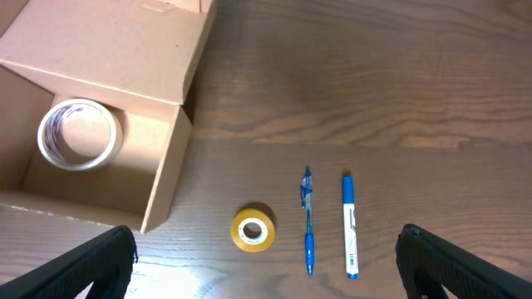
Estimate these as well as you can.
Query: Counting pixel columns from the left edge, does the white roll come after the middle column?
Options: yes | no
Result: no
Query: Would an arrow drawn from the gripper pointing toward the white roll aim to the left or right?
Options: left | right
Result: left
